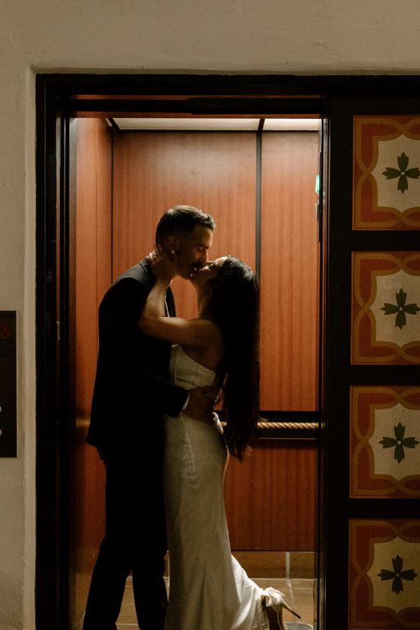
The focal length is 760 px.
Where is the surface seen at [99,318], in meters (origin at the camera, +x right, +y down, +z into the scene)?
(-0.45, 0.01, 3.11)

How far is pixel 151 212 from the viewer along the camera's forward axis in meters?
4.73

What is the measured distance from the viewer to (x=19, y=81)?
2.64 m

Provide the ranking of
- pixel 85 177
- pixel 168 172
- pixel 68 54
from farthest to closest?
1. pixel 168 172
2. pixel 85 177
3. pixel 68 54

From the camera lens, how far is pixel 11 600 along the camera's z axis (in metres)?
2.67

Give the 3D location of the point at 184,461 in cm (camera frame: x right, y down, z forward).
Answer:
(-11, 60, 311)

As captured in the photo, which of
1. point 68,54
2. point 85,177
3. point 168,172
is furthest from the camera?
point 168,172

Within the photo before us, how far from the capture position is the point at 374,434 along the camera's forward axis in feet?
9.15

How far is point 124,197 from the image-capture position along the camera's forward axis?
4.74m

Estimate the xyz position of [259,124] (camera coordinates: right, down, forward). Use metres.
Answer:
(0.29, -1.12, 4.51)

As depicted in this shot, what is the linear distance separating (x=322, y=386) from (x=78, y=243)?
1.36m

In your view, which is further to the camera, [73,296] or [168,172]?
[168,172]

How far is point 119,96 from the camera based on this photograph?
2790 millimetres

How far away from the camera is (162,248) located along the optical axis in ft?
10.8

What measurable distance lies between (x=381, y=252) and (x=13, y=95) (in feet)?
4.64

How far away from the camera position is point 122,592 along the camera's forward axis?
313 centimetres

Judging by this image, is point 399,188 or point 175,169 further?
point 175,169

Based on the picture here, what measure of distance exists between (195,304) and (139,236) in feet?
1.79

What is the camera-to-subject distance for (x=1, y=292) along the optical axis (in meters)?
2.67

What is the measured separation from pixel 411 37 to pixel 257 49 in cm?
53

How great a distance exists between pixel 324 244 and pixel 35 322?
1.10 m

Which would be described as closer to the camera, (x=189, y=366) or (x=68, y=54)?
(x=68, y=54)

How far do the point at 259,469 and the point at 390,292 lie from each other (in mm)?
2162
